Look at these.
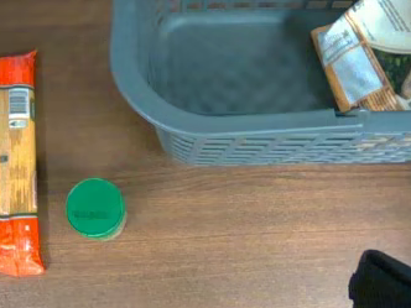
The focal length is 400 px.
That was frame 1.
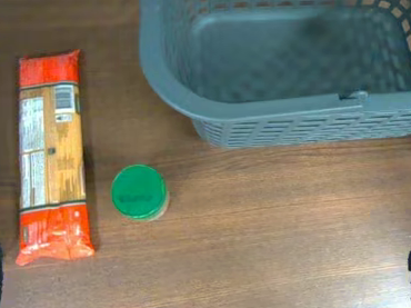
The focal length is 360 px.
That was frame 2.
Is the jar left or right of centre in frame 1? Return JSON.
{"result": "left"}
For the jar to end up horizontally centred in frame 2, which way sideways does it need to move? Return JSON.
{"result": "right"}
